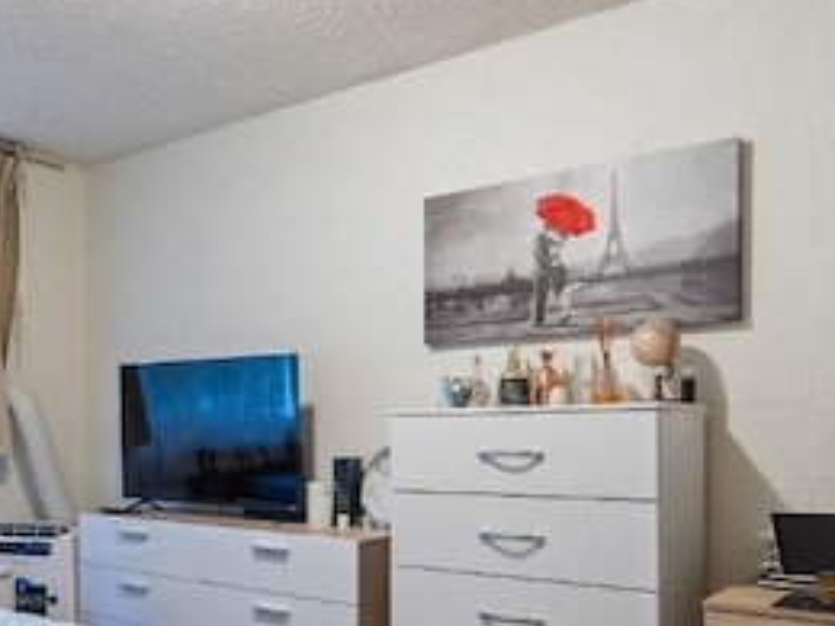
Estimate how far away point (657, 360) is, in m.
2.379
